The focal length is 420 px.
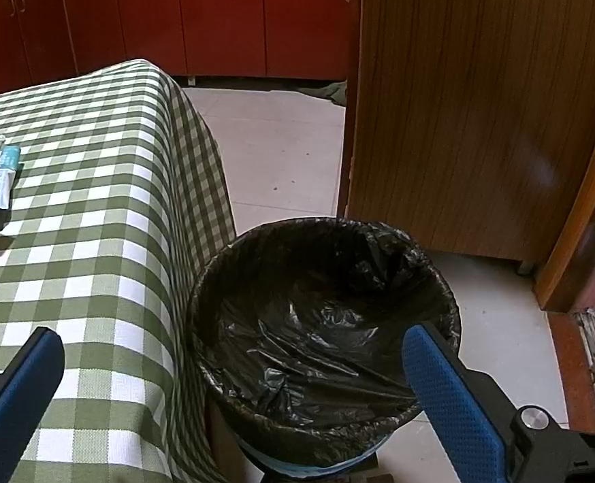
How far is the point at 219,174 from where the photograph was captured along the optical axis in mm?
630

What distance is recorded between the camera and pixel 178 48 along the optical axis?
178.3 cm

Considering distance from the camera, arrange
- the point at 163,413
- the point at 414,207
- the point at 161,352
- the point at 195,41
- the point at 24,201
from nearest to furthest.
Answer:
the point at 163,413
the point at 161,352
the point at 24,201
the point at 414,207
the point at 195,41

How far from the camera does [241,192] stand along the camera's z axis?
1.251 meters

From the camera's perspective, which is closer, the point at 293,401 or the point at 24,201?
the point at 24,201

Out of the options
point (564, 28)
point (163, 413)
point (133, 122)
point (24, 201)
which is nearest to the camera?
point (163, 413)

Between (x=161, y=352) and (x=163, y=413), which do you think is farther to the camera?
(x=161, y=352)

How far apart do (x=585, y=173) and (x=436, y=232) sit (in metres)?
0.385

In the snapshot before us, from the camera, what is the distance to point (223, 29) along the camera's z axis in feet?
5.579

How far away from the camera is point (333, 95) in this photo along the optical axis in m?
1.773

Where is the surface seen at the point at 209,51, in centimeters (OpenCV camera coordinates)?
(-39.3, -89.0, 178.2)

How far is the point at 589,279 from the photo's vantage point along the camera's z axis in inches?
32.32

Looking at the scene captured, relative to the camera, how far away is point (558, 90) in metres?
0.655

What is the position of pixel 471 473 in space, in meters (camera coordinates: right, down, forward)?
(0.038, 0.048, 0.072)

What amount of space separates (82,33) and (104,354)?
85.25 inches

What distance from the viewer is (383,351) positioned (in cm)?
37.3

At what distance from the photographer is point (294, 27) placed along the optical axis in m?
1.671

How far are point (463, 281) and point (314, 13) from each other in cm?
129.3

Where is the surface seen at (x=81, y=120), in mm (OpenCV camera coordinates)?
(-196, -111, 335)

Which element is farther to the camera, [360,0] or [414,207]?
[414,207]

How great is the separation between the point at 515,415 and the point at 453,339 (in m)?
0.257

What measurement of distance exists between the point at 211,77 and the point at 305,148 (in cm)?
81.4

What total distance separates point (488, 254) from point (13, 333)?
3.246ft
